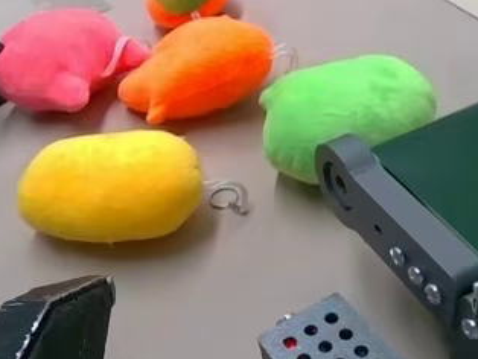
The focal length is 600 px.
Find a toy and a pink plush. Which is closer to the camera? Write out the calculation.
Toy: pixel (372, 98), depth ~ 30.7 cm
Pink plush: pixel (60, 57), depth ~ 40.0 cm
Depths: 30.7 < 40.0
Closer: toy
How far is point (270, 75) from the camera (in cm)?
41.9
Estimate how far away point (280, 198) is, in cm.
33.4
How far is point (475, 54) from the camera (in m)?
0.405
